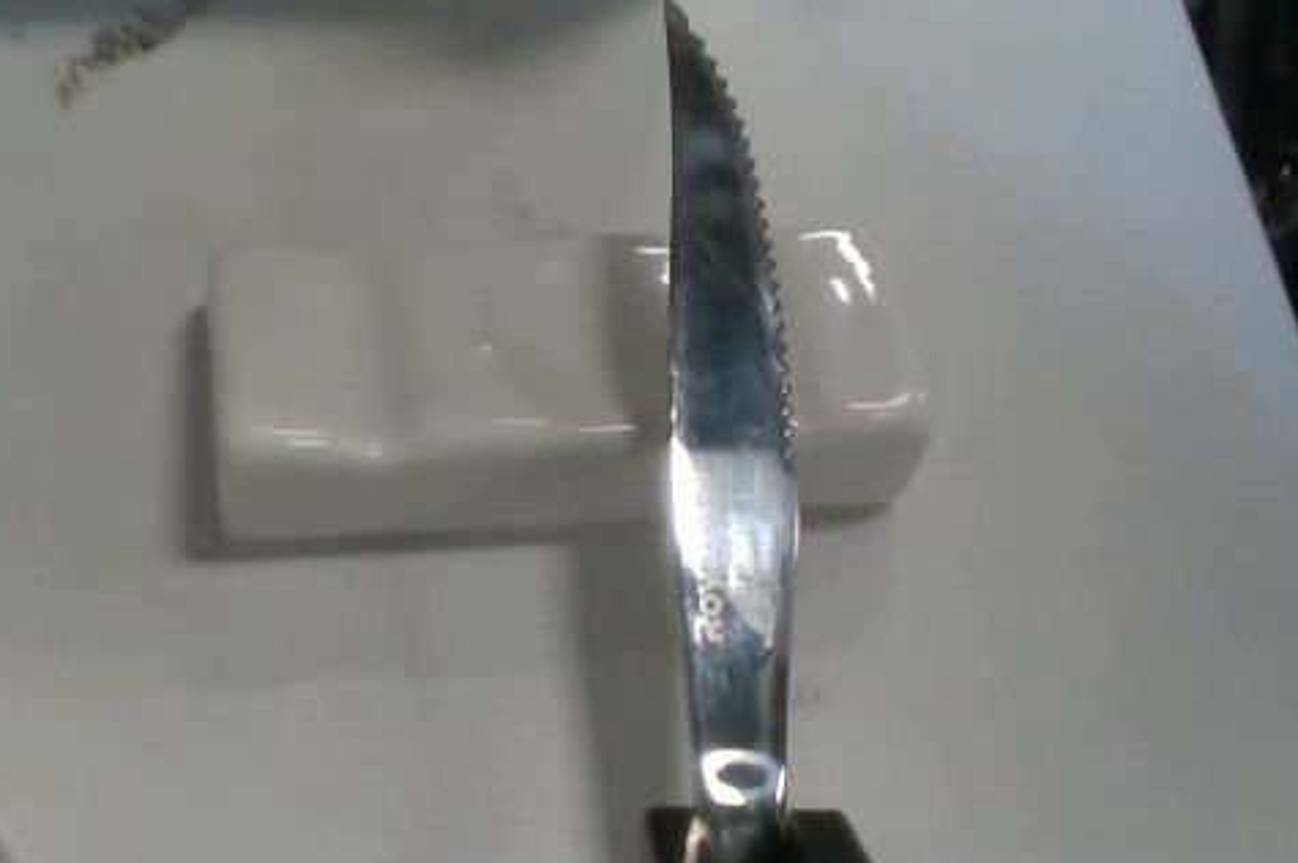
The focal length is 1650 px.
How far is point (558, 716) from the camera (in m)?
0.237
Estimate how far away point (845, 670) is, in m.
0.246
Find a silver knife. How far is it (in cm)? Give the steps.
Location: (730, 454)
Edges: (670, 467), (793, 466)
Span in pixels = √((793 − 670)² + (467 − 466)²) = 123 px
Real span ≈ 1.4 cm
Depth = focal length × real span / span in pixels = 1650 × 1.4 / 123 = 18.8 cm
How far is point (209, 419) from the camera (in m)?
0.250
